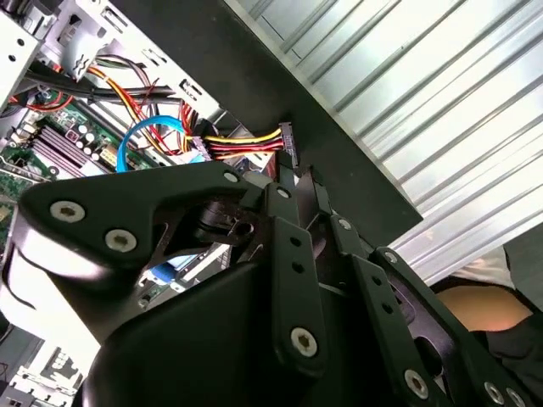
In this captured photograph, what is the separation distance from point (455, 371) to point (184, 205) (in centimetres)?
8.6

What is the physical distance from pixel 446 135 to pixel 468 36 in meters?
0.10

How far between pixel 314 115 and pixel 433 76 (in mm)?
224

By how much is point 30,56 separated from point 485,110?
388 mm

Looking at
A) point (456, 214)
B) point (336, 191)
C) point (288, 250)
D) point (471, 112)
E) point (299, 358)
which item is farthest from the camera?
point (456, 214)

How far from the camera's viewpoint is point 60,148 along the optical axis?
340mm

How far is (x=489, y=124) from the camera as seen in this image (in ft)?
1.16

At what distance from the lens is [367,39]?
309 mm

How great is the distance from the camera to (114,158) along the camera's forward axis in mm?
340

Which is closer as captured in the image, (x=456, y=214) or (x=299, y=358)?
(x=299, y=358)

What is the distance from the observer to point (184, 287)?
0.844 ft

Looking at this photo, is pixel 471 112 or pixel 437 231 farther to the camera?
pixel 437 231

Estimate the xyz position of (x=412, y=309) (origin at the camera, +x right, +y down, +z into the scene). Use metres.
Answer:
(0.046, 0.035, 0.109)

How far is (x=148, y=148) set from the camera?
0.36 metres

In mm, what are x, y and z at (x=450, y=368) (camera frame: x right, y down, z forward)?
(49, 46, 91)

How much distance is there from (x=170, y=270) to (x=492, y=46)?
1.150 ft

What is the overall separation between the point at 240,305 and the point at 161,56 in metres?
0.13

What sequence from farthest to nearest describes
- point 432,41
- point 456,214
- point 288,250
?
point 456,214
point 432,41
point 288,250

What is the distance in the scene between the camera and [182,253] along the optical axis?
0.11 meters

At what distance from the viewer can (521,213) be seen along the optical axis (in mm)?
411

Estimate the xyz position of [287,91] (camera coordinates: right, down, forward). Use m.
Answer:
(0.008, -0.054, 0.163)

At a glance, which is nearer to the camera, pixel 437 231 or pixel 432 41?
pixel 432 41

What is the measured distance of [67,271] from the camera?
0.216 feet
